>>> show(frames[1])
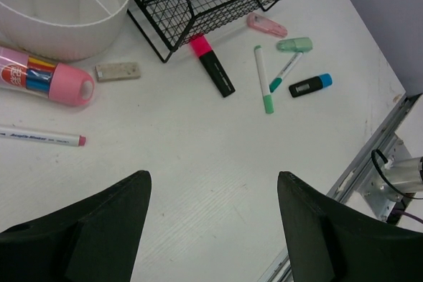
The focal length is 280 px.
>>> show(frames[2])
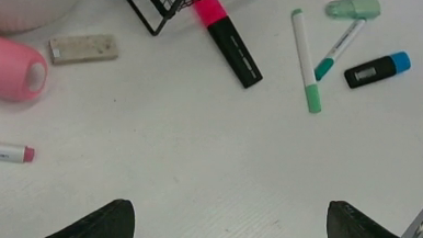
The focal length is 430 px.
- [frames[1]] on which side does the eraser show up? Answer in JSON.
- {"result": "left"}
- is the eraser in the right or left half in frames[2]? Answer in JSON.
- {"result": "left"}
